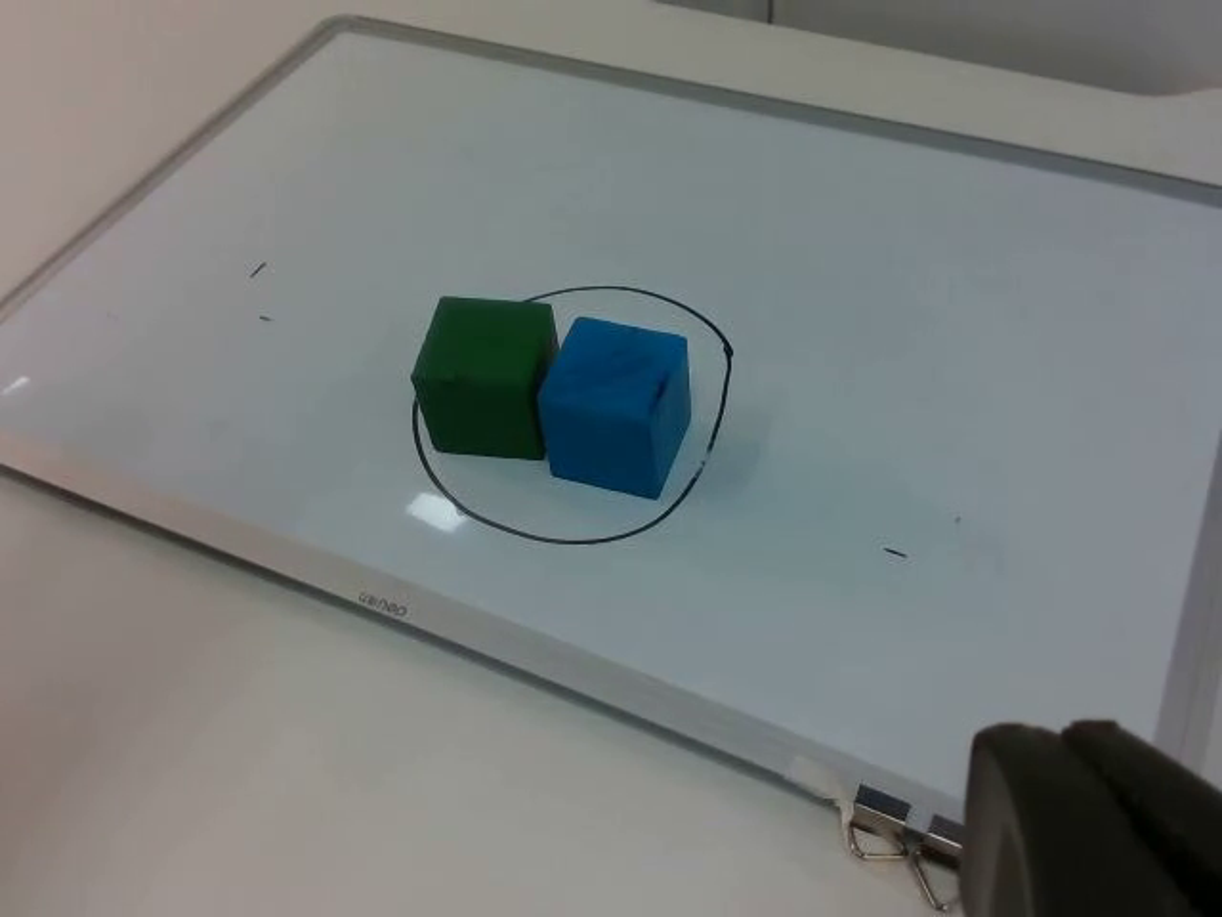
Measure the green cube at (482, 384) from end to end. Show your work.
True size ≈ 6.6 cm
Edge pixels: (476, 453), (490, 300)
Size in the image = √((490 − 476)² + (453 − 300)²) = 154 px
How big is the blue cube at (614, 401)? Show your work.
True size ≈ 6.8 cm
Edge pixels: (597, 486), (631, 327)
Size in the image = √((631 − 597)² + (486 − 327)²) = 163 px
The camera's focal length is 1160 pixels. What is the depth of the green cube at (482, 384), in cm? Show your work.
Distance from the camera = focal length × true size ÷ size in the image = 1160 × 6.6 ÷ 154 = 49.7 cm
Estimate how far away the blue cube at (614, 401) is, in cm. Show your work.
Distance from the camera = focal length × true size ÷ size in the image = 1160 × 6.8 ÷ 163 = 48.4 cm
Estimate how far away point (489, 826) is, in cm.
40.7
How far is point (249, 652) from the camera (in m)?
0.463
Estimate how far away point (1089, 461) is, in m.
0.489
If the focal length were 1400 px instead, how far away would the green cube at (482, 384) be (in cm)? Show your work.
Distance from the camera = focal length × true size ÷ size in the image = 1400 × 6.6 ÷ 154 = 60.0 cm
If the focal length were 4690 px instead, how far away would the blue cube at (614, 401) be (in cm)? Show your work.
Distance from the camera = focal length × true size ÷ size in the image = 4690 × 6.8 ÷ 163 = 195.7 cm
